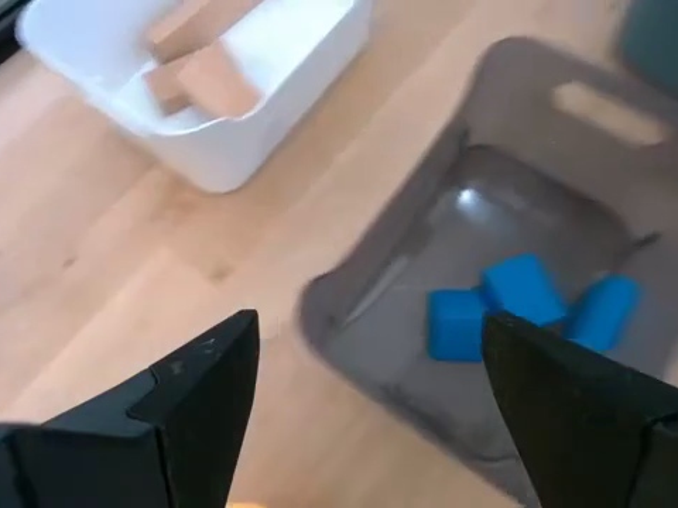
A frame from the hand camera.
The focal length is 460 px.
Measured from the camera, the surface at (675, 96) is 311 mm away.
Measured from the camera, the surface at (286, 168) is 304 mm away.
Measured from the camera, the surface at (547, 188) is 296 mm away.
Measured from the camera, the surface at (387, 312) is 269 mm away.
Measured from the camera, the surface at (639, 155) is 252 mm away.
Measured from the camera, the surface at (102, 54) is 296 mm away.
